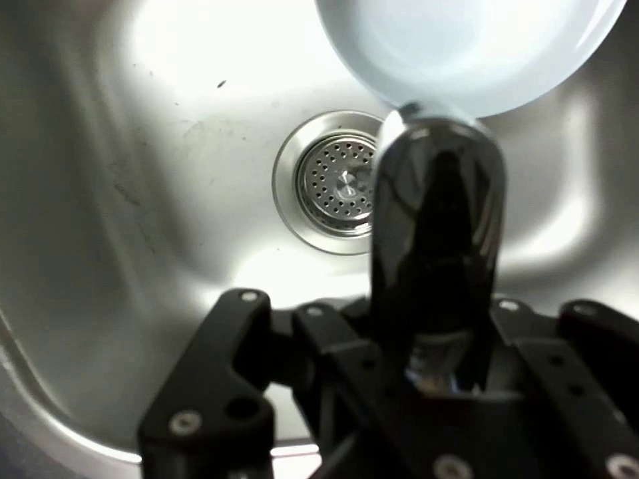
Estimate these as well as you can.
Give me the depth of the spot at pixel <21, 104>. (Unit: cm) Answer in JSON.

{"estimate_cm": 33.2}

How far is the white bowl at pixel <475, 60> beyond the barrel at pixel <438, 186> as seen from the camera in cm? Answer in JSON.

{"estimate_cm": 22.4}

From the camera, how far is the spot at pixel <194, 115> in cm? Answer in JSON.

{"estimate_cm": 37.9}

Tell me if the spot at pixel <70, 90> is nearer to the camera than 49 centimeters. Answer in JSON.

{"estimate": true}

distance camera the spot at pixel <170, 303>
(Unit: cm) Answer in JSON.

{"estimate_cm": 41.8}

